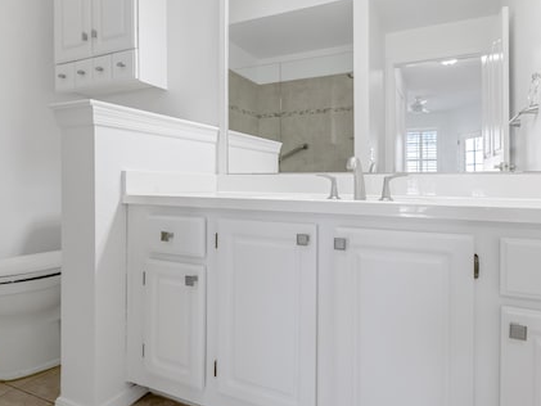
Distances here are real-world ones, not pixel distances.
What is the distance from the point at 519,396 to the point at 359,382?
0.39 metres

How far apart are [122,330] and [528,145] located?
168 centimetres

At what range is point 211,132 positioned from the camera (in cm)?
188

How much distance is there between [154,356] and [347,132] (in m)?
1.18

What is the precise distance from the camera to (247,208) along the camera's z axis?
1.16 metres

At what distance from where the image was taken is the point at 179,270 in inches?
51.0

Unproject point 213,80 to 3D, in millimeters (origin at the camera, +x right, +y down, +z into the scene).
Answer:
(-298, -659, 1930)

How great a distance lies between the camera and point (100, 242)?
1.34m

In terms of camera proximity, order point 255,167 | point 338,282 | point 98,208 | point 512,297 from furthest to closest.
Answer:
1. point 255,167
2. point 98,208
3. point 338,282
4. point 512,297

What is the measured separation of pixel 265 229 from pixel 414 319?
50 cm

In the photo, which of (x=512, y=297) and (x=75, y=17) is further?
(x=75, y=17)

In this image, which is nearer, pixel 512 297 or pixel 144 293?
pixel 512 297

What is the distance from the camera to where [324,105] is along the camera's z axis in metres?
1.61

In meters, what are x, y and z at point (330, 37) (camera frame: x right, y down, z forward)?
(0.28, -0.75, 1.59)

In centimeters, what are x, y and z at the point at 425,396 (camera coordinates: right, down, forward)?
(40, 50, 90)

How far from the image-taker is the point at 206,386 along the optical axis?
125cm

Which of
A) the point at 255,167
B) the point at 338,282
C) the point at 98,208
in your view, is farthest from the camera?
the point at 255,167

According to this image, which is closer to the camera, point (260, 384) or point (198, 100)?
point (260, 384)

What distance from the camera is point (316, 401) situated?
105 cm

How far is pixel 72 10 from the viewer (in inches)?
81.0

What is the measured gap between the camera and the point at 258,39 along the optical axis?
5.87ft

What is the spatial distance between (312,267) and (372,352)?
0.28 metres

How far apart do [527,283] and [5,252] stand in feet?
8.38
